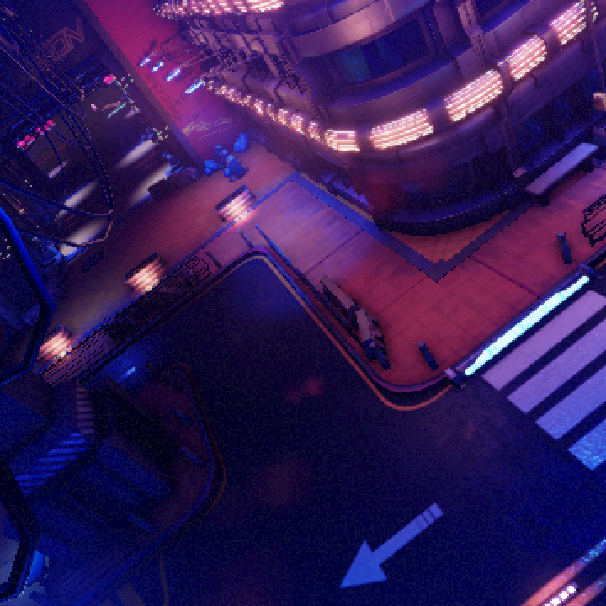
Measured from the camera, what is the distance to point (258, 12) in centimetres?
1628

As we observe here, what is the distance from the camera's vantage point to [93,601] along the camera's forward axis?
625 inches

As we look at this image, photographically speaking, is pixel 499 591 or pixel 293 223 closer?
pixel 499 591

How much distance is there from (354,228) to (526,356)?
34.4 feet

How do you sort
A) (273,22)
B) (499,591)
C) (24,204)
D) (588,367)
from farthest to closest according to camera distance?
(24,204) > (273,22) > (588,367) > (499,591)

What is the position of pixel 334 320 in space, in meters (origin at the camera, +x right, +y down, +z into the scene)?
(1.13, 0.67, 18.90)

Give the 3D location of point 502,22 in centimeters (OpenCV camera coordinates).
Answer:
(565, -784, 1533)

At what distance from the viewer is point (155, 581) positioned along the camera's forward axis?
49.7ft

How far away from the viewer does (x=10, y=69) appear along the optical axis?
3362 cm

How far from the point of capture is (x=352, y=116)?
1731 cm

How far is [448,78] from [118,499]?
1590 cm

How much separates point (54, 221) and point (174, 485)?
40790 mm

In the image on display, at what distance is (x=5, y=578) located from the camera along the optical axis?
18.5 metres

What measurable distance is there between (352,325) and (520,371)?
612cm

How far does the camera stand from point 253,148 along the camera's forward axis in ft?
119

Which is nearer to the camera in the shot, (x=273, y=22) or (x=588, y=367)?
(x=588, y=367)

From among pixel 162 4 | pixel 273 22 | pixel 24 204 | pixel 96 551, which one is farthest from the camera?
pixel 24 204

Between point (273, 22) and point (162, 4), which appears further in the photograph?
point (162, 4)

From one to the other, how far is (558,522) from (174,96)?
3311 cm

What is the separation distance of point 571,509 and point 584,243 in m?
7.99

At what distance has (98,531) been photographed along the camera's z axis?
55.0 ft

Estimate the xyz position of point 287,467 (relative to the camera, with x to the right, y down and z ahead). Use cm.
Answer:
(-44, 483, 1554)

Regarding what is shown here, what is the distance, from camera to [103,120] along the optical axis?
7868cm
